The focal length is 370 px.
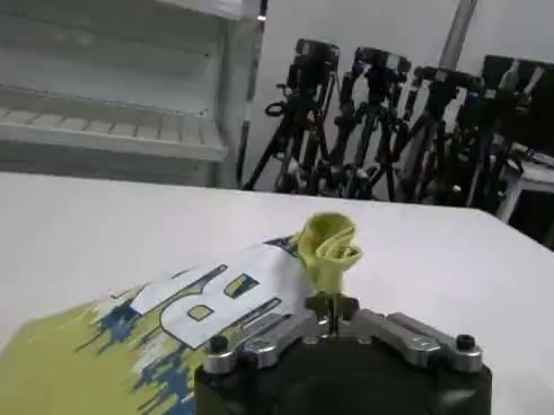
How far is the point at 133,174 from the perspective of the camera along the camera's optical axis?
133.1 centimetres

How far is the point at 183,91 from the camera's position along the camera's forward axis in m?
1.296

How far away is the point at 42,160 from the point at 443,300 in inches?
50.41

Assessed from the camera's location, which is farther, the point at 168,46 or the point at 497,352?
the point at 168,46

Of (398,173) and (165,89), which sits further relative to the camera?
(398,173)

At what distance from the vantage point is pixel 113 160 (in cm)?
130.3

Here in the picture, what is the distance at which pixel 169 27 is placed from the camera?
121.4cm

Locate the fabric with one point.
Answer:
(331, 250)

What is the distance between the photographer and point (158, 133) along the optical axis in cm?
108.1

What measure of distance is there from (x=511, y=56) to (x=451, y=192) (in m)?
1.045

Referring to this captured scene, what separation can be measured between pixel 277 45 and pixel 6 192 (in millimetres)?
1241

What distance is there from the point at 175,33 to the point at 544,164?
172.6cm

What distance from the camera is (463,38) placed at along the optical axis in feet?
5.535

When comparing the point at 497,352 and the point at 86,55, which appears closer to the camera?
the point at 497,352

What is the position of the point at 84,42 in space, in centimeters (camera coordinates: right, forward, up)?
(-58.0, 117.8, 49.9)

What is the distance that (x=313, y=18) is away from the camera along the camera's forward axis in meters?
1.502

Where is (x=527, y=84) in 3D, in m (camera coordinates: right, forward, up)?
(1.089, 1.530, 0.538)

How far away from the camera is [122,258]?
1.285ft
